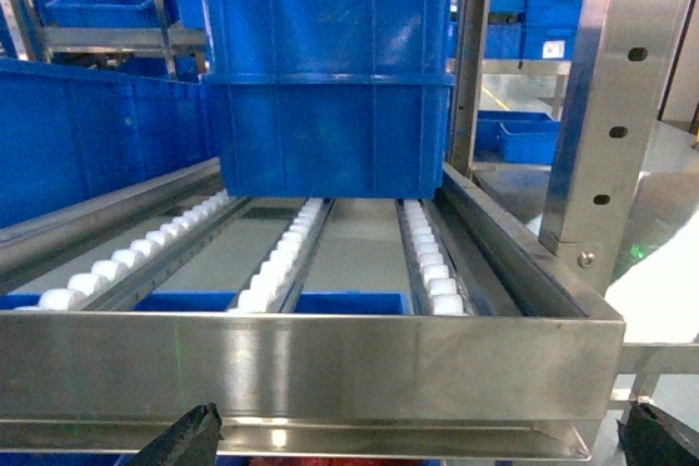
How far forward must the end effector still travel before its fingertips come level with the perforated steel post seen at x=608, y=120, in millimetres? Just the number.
287
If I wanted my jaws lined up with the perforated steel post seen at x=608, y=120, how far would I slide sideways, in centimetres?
right 14.9
